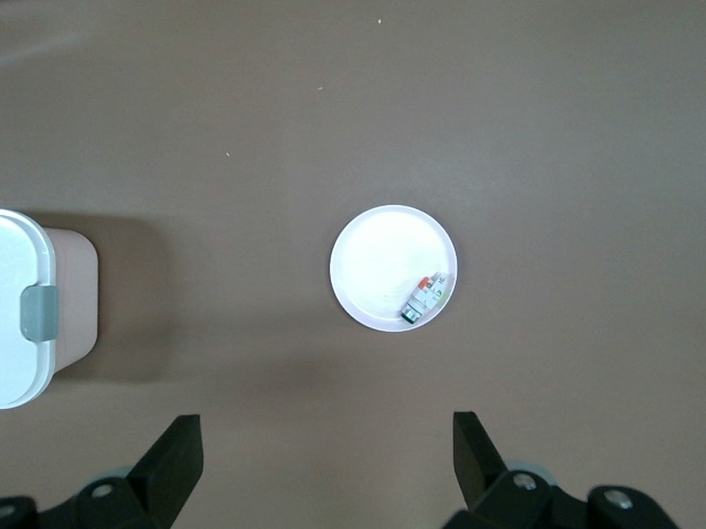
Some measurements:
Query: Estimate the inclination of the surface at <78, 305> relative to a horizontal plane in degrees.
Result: 80°
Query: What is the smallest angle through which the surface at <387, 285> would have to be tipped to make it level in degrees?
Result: 1°
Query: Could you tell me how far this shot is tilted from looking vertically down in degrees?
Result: 4°
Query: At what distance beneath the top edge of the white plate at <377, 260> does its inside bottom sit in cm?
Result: 1.5 cm
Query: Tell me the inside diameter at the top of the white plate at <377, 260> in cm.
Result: 17.2 cm
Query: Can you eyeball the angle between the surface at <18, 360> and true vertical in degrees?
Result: 84°
